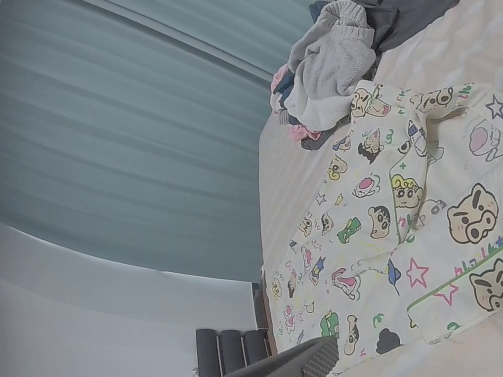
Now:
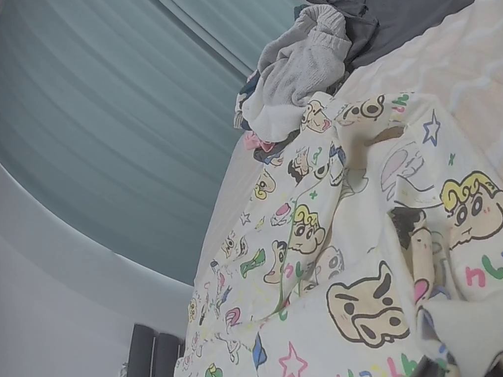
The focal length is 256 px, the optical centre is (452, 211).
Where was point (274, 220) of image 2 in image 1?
[359, 193]
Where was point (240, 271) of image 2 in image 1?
[337, 239]
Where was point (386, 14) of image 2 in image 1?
[403, 0]
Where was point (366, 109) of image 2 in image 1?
[440, 99]
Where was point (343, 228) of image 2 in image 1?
[438, 185]
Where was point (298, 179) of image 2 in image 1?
[370, 157]
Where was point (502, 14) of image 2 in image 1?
out of view
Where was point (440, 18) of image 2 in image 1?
out of view
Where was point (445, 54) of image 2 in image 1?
[476, 39]
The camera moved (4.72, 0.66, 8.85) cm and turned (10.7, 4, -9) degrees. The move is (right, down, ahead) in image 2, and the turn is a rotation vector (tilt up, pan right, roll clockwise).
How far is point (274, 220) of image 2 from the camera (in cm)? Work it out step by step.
Match in image 1: (359, 193)
Lens distortion: too large to triangulate
Estimated depth ≈ 25.8 cm
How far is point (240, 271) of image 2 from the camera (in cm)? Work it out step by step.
Match in image 1: (337, 239)
Lens distortion: too large to triangulate
Estimated depth ≈ 24.8 cm
